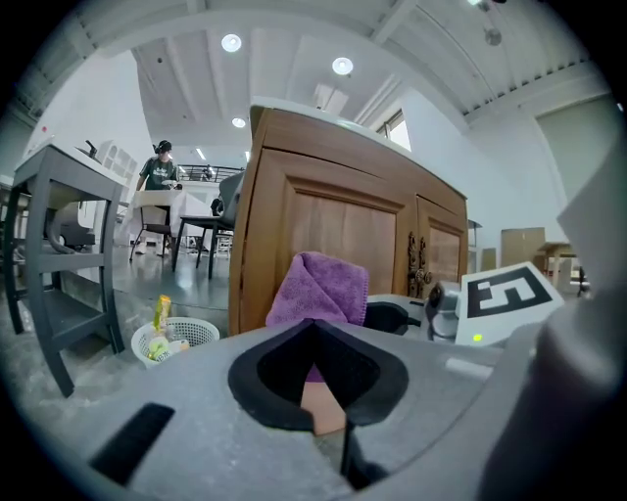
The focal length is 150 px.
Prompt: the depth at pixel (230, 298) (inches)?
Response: 5.8

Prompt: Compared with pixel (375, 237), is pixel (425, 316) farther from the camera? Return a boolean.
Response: False

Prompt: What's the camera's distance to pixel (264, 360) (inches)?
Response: 2.4

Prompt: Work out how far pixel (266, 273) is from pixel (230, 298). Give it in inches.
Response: 2.0

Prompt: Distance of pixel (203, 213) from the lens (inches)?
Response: 49.7

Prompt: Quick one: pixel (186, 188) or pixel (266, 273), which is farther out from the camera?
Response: pixel (186, 188)

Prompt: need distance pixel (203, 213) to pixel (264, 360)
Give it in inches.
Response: 65.6

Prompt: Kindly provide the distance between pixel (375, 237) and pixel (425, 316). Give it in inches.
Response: 5.3

